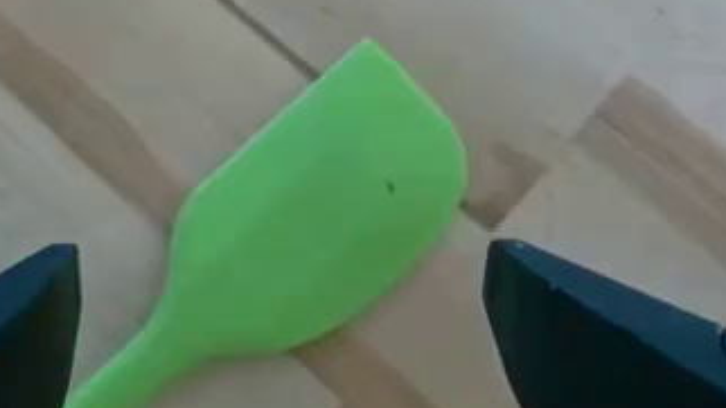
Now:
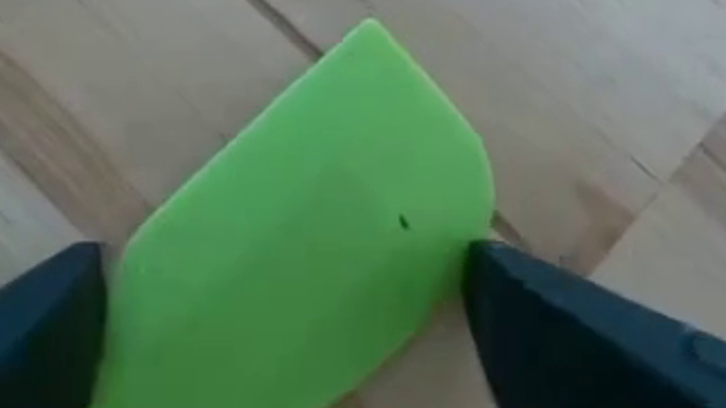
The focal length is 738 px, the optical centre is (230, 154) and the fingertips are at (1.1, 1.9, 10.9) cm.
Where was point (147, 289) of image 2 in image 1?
[191, 241]
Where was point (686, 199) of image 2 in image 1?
[587, 155]
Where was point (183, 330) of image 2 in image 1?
[221, 267]
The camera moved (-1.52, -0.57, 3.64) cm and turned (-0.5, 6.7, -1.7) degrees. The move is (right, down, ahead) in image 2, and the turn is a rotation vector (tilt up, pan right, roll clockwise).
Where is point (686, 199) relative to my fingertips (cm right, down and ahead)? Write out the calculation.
In image 1: (587, 155)
Lens distortion: small
Without the rotation = (587, 155) rotated by (0.5, -6.7, 1.7) degrees = (486, 158)
Shift in x = 486 − 686 = -200 px
Pixels from centre = 486 − 230 = 256 px
Depth = (focal length × move right − pixels from centre × move ahead) ÷ shift = (738 × (-1.52) − 256 × 3.64) ÷ (-200) = (-1121.76 − 931.84) ÷ (-200) = -2053.6 ÷ (-200) = 10.3 cm
Right of the camera = (x − centre x) × depth ÷ focal length = (686 − 230) × 10.3 ÷ 738 = 6.4 cm
Down from the camera = (y − centre y) × depth ÷ focal length = (199 − 154) × 10.3 ÷ 738 = 0.6 cm
Offset = (right, down, depth) − fingertips = (6.4, 0.6, 10.3) − (1.1, 1.9, 10.9) = (5.3, -1.3, -0.6) cm
If I closed now, would that point be between the fingertips? no
